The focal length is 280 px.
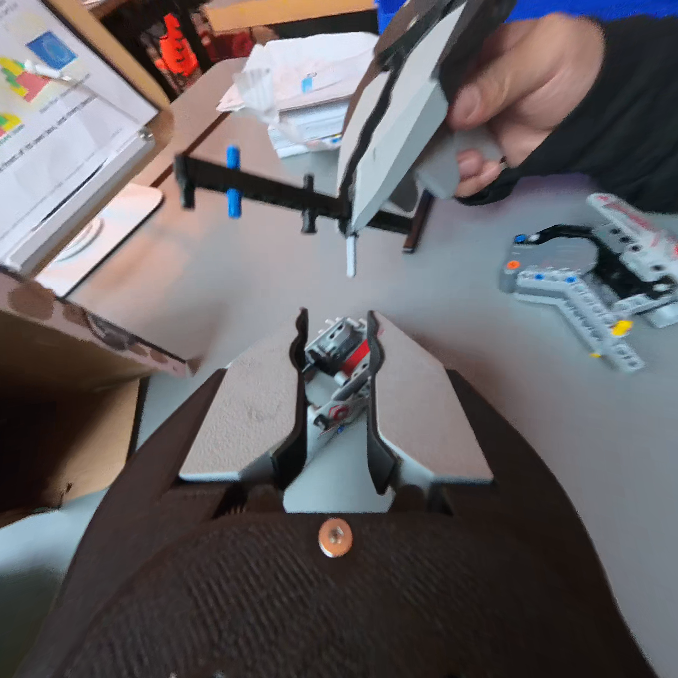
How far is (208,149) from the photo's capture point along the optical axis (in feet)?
1.385

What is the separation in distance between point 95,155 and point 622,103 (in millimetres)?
427

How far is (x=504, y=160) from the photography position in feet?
0.665

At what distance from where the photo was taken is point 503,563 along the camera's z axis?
47 millimetres

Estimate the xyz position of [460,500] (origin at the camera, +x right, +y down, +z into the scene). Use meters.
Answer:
(0.025, 0.033, 0.059)

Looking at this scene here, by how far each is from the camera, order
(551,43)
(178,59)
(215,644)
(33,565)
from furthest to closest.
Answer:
(178,59)
(33,565)
(551,43)
(215,644)

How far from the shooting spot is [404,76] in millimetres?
132

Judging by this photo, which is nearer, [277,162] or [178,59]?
[277,162]

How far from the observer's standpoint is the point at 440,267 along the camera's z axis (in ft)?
0.774

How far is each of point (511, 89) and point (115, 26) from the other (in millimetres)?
2117

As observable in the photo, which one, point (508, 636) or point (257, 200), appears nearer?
point (508, 636)

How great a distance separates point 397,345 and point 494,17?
14.0cm

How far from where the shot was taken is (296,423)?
0.075m

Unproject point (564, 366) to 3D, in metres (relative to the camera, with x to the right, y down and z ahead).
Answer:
(0.144, 0.017, 0.181)

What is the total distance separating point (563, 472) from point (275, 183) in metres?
0.206

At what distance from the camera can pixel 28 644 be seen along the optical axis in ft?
0.565

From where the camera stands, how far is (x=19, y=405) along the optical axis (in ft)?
0.809
